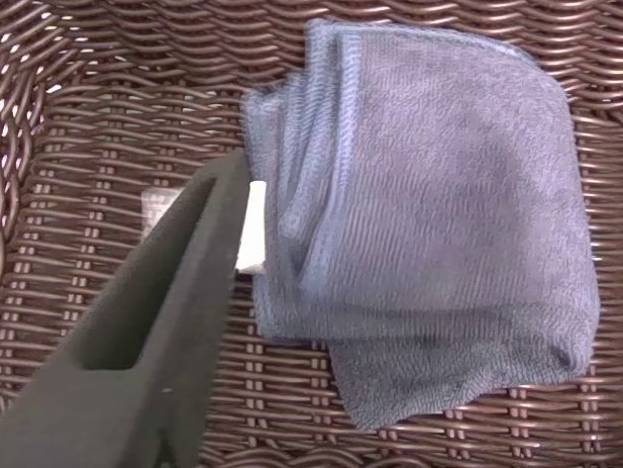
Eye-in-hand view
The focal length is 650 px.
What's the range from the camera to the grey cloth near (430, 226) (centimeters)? The grey cloth near (430, 226) sits about 18.4 cm away.
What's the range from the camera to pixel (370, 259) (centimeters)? Pixel (370, 259) sits about 18.4 cm away.
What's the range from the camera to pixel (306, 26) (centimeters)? Pixel (306, 26) sits about 22.0 cm away.
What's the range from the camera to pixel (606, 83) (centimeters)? Pixel (606, 83) sits about 22.2 cm away.
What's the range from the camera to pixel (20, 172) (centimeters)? Pixel (20, 172) sits about 25.5 cm away.
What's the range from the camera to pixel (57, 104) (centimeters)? Pixel (57, 104) sits about 26.4 cm away.
